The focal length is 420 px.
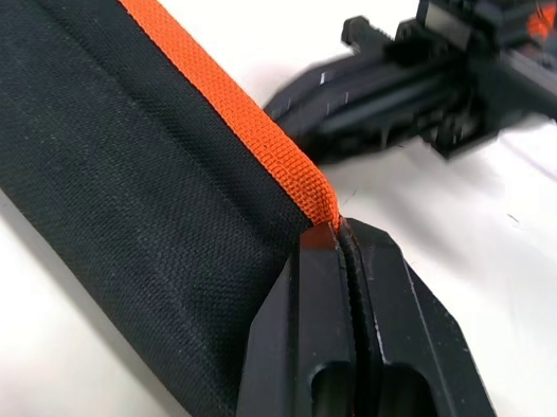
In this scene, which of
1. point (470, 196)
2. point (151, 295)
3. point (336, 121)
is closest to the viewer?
point (151, 295)

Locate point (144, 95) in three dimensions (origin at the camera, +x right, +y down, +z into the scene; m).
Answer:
(-0.037, -0.031, 0.114)

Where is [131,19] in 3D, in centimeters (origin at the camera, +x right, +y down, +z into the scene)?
(-4.3, -5.5, 12.1)

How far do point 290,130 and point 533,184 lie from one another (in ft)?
0.484

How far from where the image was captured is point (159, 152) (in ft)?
0.352

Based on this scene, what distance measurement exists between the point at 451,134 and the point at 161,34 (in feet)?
0.328

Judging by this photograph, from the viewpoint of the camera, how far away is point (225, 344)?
0.279ft

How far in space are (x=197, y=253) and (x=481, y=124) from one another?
107 mm

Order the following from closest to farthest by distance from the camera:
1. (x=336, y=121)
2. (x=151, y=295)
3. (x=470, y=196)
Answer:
(x=151, y=295)
(x=336, y=121)
(x=470, y=196)

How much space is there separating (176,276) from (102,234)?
2.1 cm

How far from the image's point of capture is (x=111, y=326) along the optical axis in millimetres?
102

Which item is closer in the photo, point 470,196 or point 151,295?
point 151,295

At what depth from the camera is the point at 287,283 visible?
73 mm

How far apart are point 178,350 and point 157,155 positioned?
1.91 inches

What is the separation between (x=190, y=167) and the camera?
0.349 ft

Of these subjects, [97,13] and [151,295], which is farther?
[97,13]

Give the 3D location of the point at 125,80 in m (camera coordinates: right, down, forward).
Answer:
(-0.042, -0.035, 0.116)

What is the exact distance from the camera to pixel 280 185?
102mm

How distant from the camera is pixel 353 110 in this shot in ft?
0.375

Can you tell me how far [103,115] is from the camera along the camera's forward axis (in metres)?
0.110

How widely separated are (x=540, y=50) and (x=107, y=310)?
0.450 ft

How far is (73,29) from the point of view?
0.401 ft
